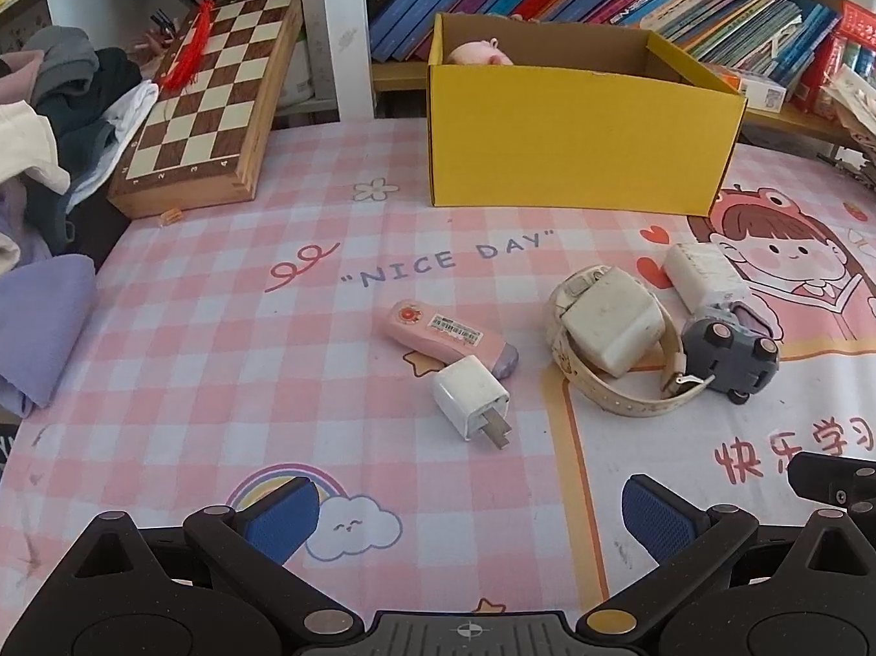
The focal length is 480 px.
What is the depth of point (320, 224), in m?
0.351
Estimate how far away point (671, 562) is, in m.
0.074
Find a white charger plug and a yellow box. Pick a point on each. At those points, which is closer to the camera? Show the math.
White charger plug: at (469, 395), depth ~ 22.7 cm
Yellow box: at (602, 117), depth ~ 30.2 cm
Comparison: 22.7 < 30.2
Closer to the camera: white charger plug
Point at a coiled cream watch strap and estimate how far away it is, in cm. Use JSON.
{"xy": [681, 388], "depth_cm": 24.8}
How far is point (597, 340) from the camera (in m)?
0.226
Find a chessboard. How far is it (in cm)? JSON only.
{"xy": [199, 149], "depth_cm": 33.8}
